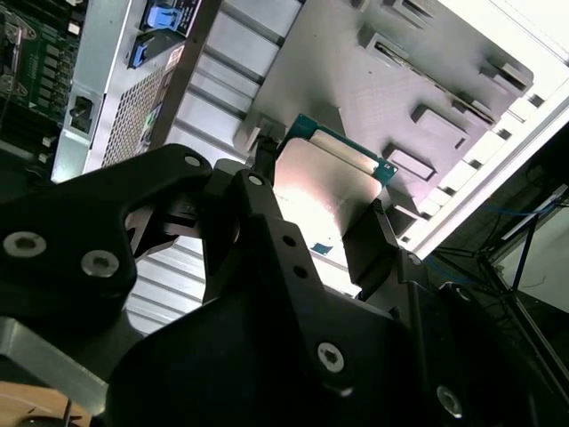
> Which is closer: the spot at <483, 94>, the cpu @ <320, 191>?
the cpu @ <320, 191>
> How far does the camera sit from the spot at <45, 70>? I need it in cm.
~31 cm
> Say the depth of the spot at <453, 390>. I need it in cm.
~7 cm
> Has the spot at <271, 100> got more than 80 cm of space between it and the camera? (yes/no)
no
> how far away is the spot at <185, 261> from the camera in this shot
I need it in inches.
~18 in
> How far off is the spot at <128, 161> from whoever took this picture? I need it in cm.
~10 cm
